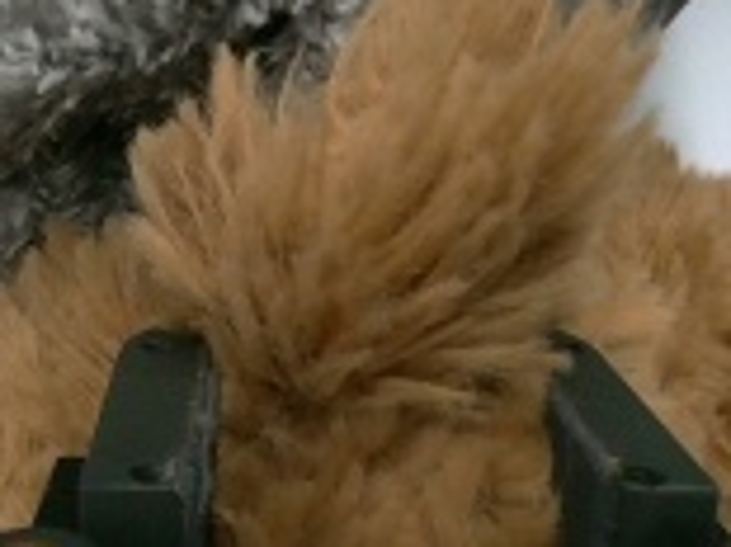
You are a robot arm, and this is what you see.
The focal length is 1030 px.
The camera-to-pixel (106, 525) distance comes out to 7.2 cm.
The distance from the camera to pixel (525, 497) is 9.0 cm.
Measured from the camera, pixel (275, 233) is 9.4 cm away.
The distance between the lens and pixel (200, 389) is 8.7 cm.
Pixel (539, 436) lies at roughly 9.3 cm from the camera.
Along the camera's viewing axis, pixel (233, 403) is 9.4 cm out.
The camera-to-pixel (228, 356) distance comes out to 9.5 cm.
